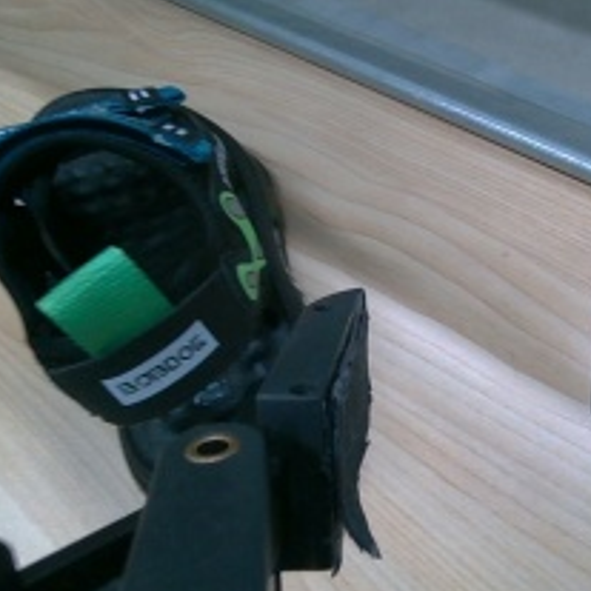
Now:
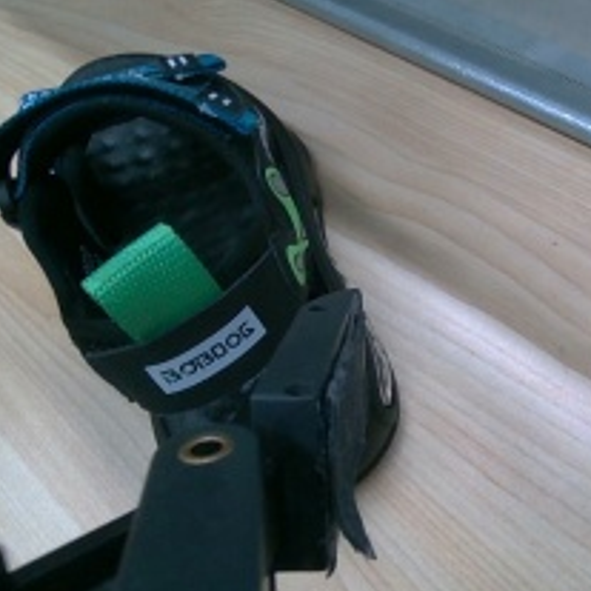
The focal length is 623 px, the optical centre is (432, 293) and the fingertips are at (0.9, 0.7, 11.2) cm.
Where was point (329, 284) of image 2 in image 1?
[286, 299]
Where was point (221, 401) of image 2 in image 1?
[181, 410]
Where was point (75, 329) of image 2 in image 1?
[40, 350]
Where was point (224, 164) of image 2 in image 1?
[181, 190]
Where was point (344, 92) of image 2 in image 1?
[304, 118]
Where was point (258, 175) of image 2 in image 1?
[212, 199]
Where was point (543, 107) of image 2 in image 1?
[493, 125]
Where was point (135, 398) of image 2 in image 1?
[97, 411]
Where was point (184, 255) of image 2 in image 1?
[134, 274]
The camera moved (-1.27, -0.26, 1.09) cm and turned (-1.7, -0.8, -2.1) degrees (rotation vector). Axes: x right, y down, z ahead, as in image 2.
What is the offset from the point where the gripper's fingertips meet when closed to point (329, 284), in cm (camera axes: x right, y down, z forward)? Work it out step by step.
In image 1: (286, 299)
Lens distortion: small
With the camera's turn undone = (286, 299) rotated by (1.7, 0.8, 2.1) degrees = (295, 275)
Disparity in x = 295 - 329 = -34 px
Pixels from centre = 295 - 432 = -137 px
Depth = (focal length * move right - pixels from centre * move ahead) / disparity = (623 * (-1.27) - (-137) * 1.09) / (-34) = (-791.21 - (-149.33)) / (-34) = -641.88 / (-34) = 18.9 cm
Right of the camera = (x - centre x) * depth / focal length = (329 - 432) * 18.9 / 623 = -3.1 cm
Down from the camera = (y - centre y) * depth / focal length = (284 - 293) * 18.9 / 623 = -0.3 cm
From the fingertips = (right, down, depth) - fingertips = (-3.1, -0.3, 18.9) - (0.9, 0.7, 11.2) = (-4.0, -1.0, 7.7) cm
Between the fingers? no
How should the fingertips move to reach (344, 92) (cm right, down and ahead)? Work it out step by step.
In image 1: (304, 118)
Lens distortion: small
With the camera's turn undone = (304, 118) rotated by (1.7, 0.8, 2.1) degrees = (319, 94)
Disparity in x = 319 - 344 = -25 px
Pixels from centre = 319 - 432 = -113 px
Depth = (focal length * move right - pixels from centre * move ahead) / disparity = (623 * (-1.27) - (-113) * 1.09) / (-25) = (-791.21 - (-123.17)) / (-25) = -668.04 / (-25) = 26.7 cm
Right of the camera = (x - centre x) * depth / focal length = (344 - 432) * 26.7 / 623 = -3.8 cm
Down from the camera = (y - centre y) * depth / focal length = (92 - 293) * 26.7 / 623 = -8.6 cm
From the fingertips = (right, down, depth) - fingertips = (-3.8, -8.6, 26.7) - (0.9, 0.7, 11.2) = (-4.7, -9.3, 15.5) cm
Between the fingers? no
